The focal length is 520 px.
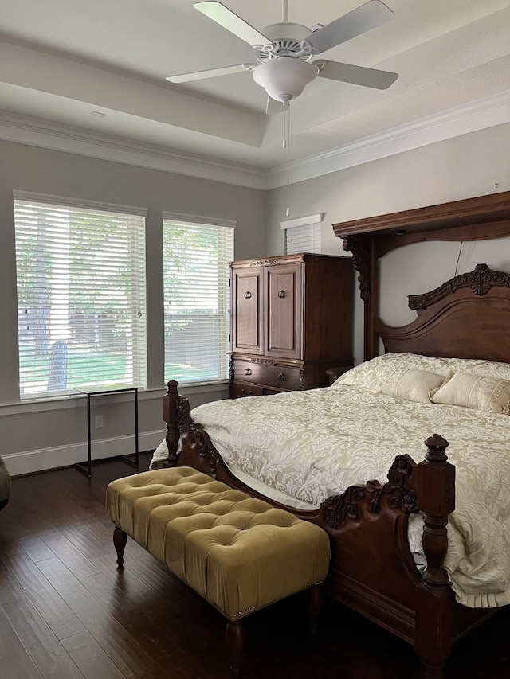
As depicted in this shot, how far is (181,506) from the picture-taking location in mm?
2352

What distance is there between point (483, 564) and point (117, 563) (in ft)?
6.07

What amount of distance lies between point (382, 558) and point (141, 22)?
127 inches

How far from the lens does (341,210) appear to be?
16.1ft

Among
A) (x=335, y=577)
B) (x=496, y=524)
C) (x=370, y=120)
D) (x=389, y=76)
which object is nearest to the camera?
(x=496, y=524)

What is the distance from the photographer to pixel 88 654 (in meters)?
2.05

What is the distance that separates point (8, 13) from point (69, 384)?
271cm

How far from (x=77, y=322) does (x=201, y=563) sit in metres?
3.04

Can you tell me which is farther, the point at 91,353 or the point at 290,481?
the point at 91,353

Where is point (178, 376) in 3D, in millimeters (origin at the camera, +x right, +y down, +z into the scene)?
(-764, 364, 5195)

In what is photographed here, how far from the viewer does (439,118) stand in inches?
157

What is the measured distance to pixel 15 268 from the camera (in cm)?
417

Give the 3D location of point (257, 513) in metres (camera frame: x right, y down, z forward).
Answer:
(0.01, 0.77, 2.29)

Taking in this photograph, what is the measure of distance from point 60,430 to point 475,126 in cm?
406

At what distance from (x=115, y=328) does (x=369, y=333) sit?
2288 mm

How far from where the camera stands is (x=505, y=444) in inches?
89.2

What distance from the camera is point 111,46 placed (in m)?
3.49

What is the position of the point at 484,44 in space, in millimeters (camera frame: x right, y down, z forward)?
(1343, -1727, 3053)

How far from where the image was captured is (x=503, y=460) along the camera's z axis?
2.09 metres

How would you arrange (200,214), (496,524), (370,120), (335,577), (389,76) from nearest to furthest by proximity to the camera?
(496,524)
(335,577)
(389,76)
(370,120)
(200,214)

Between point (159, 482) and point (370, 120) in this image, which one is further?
point (370, 120)

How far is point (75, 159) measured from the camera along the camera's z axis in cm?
445

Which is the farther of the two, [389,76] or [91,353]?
[91,353]
